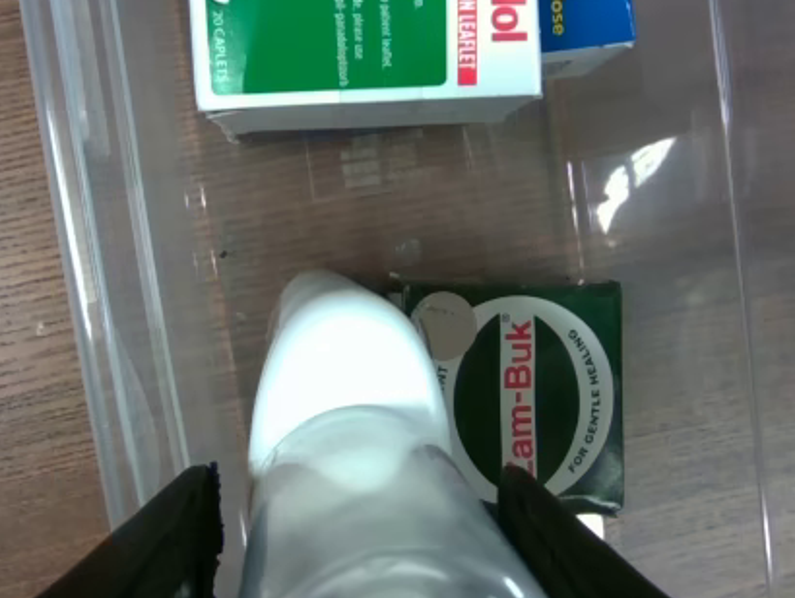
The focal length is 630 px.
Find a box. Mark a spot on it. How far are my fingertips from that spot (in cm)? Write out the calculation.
Where the fingertips would meet: at (356, 498), depth ≈ 9.5 cm
Box: at (367, 20), depth ≈ 8.9 cm
Ahead = object depth − fingertip depth = 8.9 − 9.5 = -0.6 cm
Right of the fingertips ≈ 0.2 cm
Down from the fingertips ≈ -7.0 cm
Distance = √(ahead² + right² + down²) = √((-0.6)² + 0.2² + (-7.0)²) = 7.0 cm
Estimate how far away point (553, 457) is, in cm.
17.3
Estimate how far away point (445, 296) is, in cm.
16.8
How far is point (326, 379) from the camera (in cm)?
8.8
